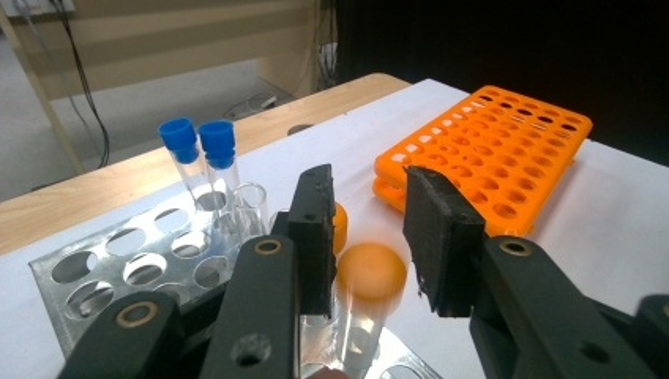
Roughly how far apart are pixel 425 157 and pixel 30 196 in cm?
37.3

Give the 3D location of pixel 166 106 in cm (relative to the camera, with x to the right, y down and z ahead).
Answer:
(-92.0, -45.6, 187.4)

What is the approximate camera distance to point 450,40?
1.163 meters

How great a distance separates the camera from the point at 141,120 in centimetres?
173.9

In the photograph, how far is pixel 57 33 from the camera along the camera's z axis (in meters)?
1.084

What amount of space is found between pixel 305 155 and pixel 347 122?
91 mm

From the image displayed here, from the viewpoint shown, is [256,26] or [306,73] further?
[306,73]

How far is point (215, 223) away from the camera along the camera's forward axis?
184 millimetres

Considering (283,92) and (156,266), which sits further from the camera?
(283,92)

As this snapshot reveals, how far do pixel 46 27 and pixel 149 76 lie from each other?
0.332m

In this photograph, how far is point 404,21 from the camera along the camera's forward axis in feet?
4.184

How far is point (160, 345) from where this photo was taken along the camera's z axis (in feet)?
0.174

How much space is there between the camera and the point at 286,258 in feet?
0.228

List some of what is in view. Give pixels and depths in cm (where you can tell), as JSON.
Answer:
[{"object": "metal rack", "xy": [101, 267], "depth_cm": 15.9}, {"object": "orange cap", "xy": [371, 273]}]

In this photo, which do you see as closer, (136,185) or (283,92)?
(136,185)

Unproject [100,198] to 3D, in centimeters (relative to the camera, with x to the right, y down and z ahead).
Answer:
(-22.7, 0.8, 33.0)

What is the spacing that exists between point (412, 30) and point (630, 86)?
2.306ft

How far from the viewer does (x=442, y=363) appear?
20.6 centimetres
